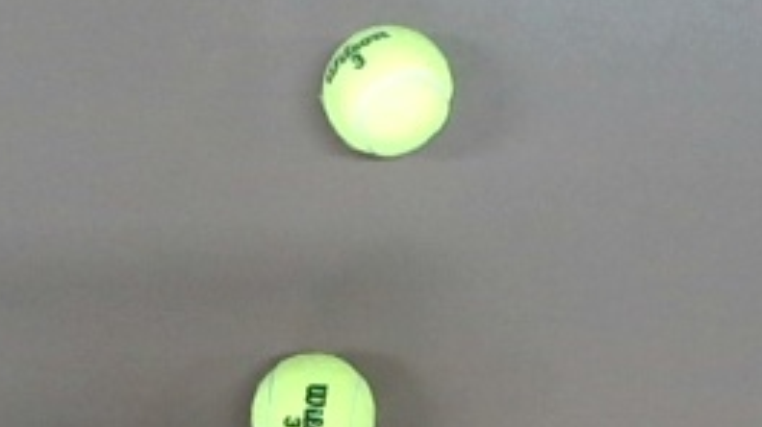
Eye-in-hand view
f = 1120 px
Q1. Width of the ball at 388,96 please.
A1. Looks like 6.7cm.

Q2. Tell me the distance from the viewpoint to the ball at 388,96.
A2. The ball at 388,96 sits about 56.6cm away.

